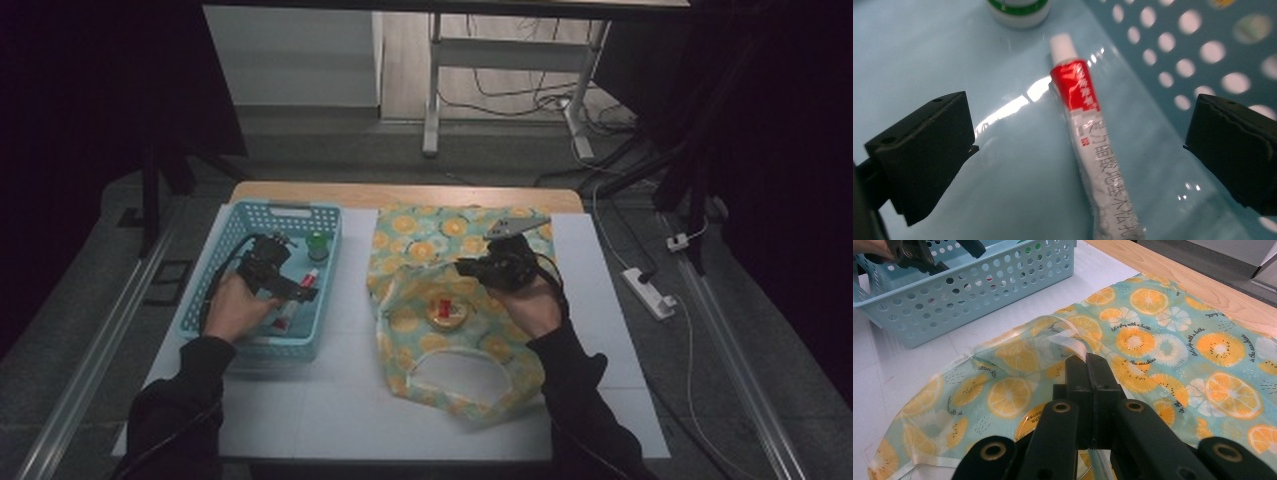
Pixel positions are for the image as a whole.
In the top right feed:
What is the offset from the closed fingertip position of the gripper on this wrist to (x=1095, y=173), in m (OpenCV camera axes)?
(0.010, 0.031, 0.000)

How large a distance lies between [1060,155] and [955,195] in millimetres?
62

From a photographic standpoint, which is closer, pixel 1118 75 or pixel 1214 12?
pixel 1214 12

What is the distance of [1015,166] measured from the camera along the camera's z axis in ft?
0.405

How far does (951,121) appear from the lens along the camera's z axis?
7.2 centimetres

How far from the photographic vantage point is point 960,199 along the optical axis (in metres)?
0.120

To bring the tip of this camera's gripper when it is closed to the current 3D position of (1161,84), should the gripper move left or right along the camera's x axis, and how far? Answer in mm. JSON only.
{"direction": "right", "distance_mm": 49}

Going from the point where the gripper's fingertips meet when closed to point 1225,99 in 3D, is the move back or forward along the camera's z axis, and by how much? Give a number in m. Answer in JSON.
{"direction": "back", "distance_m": 0.029}

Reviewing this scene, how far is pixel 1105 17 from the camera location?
13.0 cm

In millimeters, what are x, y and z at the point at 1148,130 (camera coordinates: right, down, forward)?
(51, 6, 133)

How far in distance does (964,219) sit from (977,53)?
96 mm

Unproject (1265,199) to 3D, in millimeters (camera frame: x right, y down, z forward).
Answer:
(55, 22, 59)

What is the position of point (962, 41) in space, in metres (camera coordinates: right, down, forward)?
(-0.063, -0.048, 0.132)

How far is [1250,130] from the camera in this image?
0.060m

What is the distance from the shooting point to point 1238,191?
67 millimetres

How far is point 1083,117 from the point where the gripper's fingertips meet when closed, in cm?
0.6

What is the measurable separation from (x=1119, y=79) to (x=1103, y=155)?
5.3 cm

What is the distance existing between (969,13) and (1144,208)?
0.159 m

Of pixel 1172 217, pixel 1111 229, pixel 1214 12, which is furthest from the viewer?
pixel 1172 217

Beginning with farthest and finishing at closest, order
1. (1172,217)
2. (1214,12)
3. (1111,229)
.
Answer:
(1172,217) > (1111,229) > (1214,12)

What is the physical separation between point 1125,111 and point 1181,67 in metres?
0.041

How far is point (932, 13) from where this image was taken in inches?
5.25

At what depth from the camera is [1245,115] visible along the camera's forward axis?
0.216 feet

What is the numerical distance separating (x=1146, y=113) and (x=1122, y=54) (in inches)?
1.57

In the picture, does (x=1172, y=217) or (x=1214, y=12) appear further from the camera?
(x=1172, y=217)

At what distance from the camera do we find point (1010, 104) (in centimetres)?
12.8
